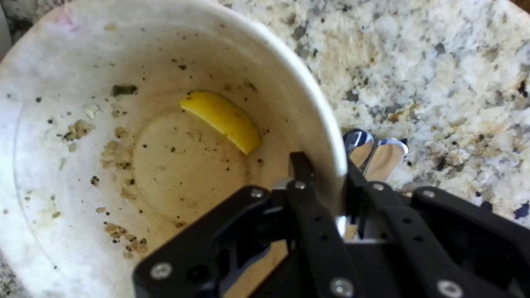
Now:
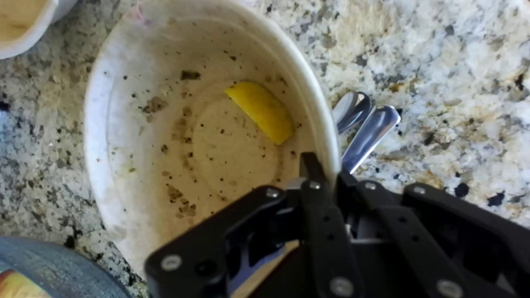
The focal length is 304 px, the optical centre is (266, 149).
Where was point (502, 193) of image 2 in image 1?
[526, 204]
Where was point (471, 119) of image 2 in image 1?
[481, 135]
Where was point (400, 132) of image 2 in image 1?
[409, 163]
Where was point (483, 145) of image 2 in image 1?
[498, 159]
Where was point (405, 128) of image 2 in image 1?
[414, 158]
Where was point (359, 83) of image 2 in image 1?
[355, 120]
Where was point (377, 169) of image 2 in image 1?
hidden
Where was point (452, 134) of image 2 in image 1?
[464, 154]
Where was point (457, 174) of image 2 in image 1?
[477, 194]
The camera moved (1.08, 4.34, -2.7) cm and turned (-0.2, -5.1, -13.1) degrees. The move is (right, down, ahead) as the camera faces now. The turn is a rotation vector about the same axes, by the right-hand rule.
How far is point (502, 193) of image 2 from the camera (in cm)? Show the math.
Same point in image 1: (526, 204)
Lens distortion: small
Without the rotation = (526, 204) rotated by (0.2, 5.1, 13.1) degrees = (555, 273)
Parallax in y = 273 - 193 = 80 px
Pixels from centre = 273 - 149 = 124 px
Depth = (focal length * move down - pixels from centre * move ahead) / parallax = (304 * 4.34 - 124 * (-2.7)) / 80 = (1319.36 - (-334.8)) / 80 = 1654.16 / 80 = 20.7 cm
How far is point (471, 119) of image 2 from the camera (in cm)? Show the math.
Same point in image 1: (481, 135)
Lens distortion: small
Without the rotation = (481, 135) rotated by (0.2, 5.1, 13.1) degrees = (522, 189)
Parallax in y = 189 - 119 = 70 px
Pixels from centre = 189 - 149 = 40 px
Depth = (focal length * move down - pixels from centre * move ahead) / parallax = (304 * 4.34 - 40 * (-2.7)) / 70 = (1319.36 - (-108)) / 70 = 1427.36 / 70 = 20.4 cm
